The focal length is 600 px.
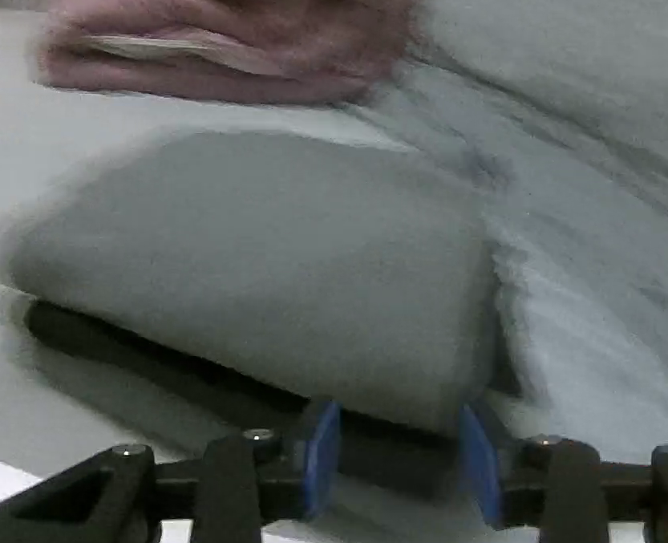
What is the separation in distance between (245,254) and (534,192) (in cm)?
38.2

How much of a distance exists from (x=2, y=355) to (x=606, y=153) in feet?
1.574

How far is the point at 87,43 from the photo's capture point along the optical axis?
662 mm

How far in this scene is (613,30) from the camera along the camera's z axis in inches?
19.43

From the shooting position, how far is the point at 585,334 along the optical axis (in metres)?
0.367

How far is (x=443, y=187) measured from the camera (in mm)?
267

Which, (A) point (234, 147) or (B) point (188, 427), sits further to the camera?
(A) point (234, 147)

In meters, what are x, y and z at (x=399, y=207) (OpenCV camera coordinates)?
(0.027, -0.027, 0.246)

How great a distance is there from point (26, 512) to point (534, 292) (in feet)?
1.263

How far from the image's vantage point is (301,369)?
0.197m

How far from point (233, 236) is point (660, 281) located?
0.318 metres

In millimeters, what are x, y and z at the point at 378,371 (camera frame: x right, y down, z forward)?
(14, 33, 192)

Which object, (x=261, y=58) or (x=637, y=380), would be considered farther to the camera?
(x=261, y=58)

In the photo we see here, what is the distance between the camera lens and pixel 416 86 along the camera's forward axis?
2.528 ft

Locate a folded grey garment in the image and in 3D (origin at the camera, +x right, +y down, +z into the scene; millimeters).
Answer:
(267,256), at (-24, -6, 217)

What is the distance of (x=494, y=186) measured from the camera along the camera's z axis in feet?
1.862

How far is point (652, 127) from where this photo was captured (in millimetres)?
436

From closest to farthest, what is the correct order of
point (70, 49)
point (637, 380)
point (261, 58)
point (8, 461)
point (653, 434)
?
point (8, 461) → point (653, 434) → point (637, 380) → point (70, 49) → point (261, 58)
